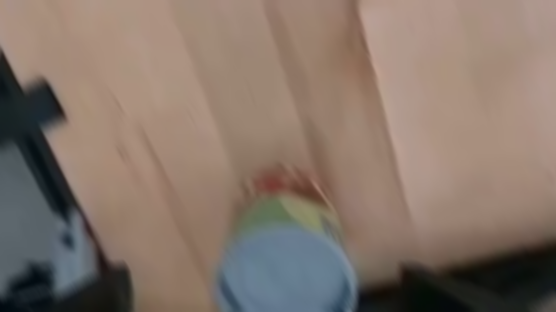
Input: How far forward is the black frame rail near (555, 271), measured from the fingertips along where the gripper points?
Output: Depth-wise, along the approach, the black frame rail near (555, 271) lies in front of the fingers by 154 mm.
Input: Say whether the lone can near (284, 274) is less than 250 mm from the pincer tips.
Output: yes
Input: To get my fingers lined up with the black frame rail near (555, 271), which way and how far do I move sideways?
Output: Relative to the jaws, the side-to-side position of the black frame rail near (555, 271) is 190 mm to the right.
